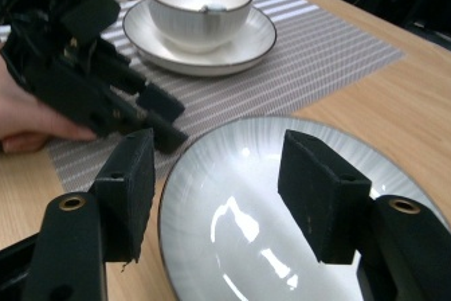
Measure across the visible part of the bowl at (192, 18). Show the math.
Actual size ≈ 10.1 cm
Opposite edges: (151, 15), (247, 15)
Apparent size = 247 - 151 = 96 px
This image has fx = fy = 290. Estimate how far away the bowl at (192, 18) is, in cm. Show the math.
Distance = focal length · actual size / apparent size = 290 · 10.1 / 96 = 30.5 cm
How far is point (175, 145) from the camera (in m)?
0.224
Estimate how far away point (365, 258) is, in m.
0.067
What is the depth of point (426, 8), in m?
1.735
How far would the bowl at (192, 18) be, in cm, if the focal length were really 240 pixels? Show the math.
Distance = focal length · actual size / apparent size = 240 · 10.1 / 96 = 25.2 cm
